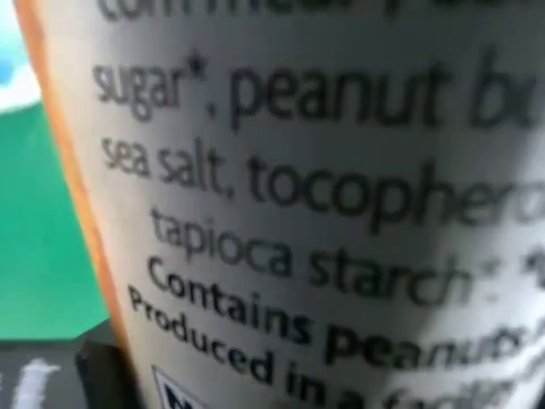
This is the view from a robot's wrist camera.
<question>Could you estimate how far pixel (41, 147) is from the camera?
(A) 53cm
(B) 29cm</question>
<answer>B</answer>
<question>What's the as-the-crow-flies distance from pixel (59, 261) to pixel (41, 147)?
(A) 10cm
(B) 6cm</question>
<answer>A</answer>
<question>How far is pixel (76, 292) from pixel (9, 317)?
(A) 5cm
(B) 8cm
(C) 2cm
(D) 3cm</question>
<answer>A</answer>
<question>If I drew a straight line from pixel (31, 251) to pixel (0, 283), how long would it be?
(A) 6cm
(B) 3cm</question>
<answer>B</answer>
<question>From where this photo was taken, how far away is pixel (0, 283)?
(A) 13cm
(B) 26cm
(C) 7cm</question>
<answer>B</answer>
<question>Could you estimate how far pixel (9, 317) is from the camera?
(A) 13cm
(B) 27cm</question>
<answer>B</answer>
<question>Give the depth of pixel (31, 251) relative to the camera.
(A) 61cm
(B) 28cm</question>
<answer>B</answer>
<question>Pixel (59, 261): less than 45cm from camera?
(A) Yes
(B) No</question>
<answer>A</answer>
